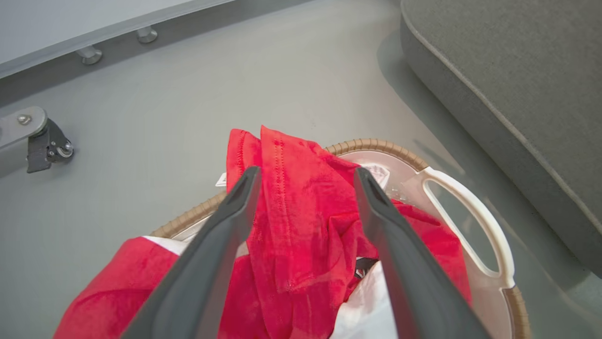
Input: From the camera's point of view, is pixel (154,107) or pixel (177,226) farther away?
Output: Pixel (154,107).
Input: From the camera's point of view, is pixel (421,108) or pixel (496,29) farther away?
Output: Pixel (421,108).
Input: From the camera's point of view, is pixel (530,99) or pixel (63,154) farther away?
Output: Pixel (63,154).
